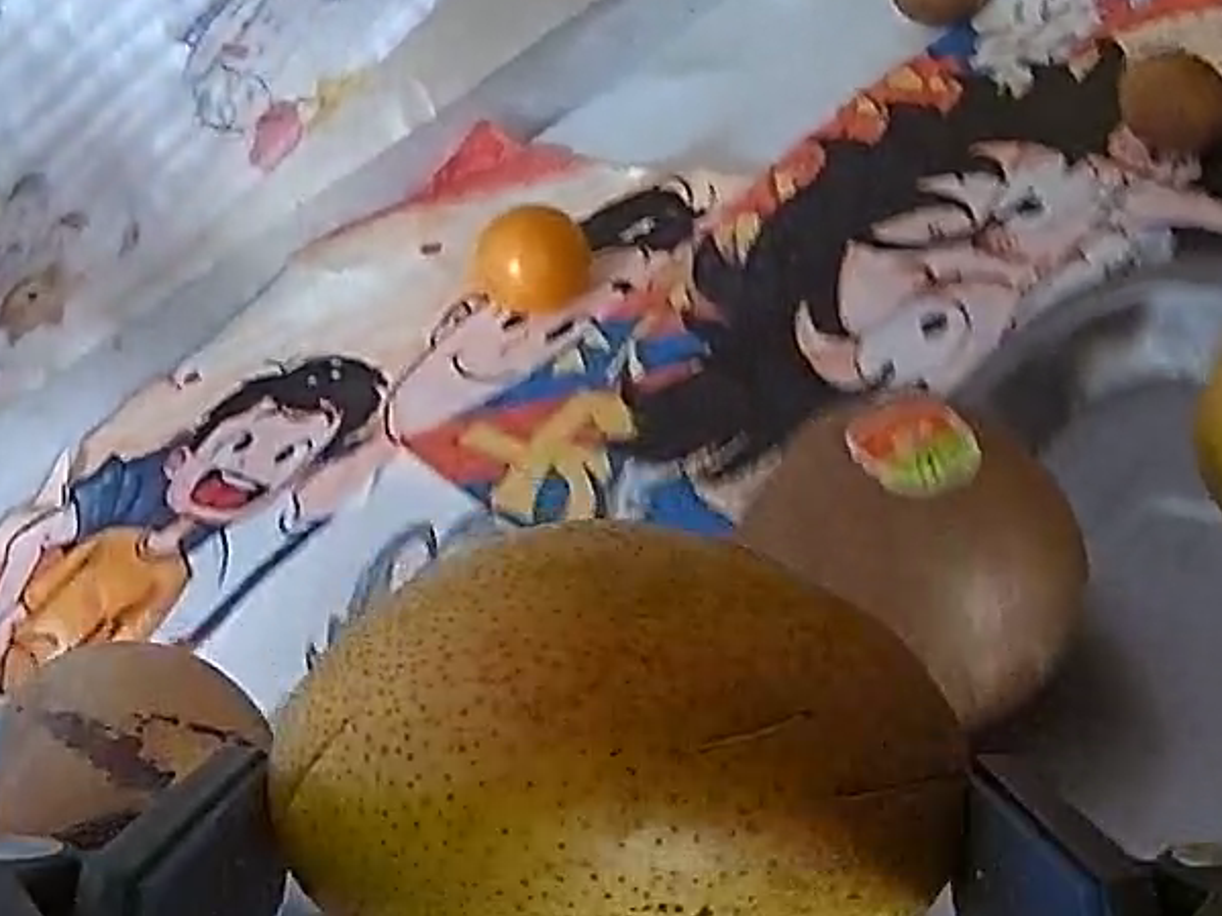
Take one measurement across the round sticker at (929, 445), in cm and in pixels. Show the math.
Physical size ~ 2.1 cm
Opposite edges: (850, 454), (978, 441)
Size in the image = sqrt((978 - 850)**2 + (454 - 441)**2) = 129 px
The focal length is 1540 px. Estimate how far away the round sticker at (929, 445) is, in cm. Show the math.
Depth = focal length * physical size / size in the image = 1540 * 2.1 / 129 = 25.1 cm
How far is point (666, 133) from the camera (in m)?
0.534
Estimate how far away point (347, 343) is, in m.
0.519
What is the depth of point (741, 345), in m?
0.399
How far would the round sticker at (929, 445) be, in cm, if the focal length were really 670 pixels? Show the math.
Depth = focal length * physical size / size in the image = 670 * 2.1 / 129 = 10.9 cm
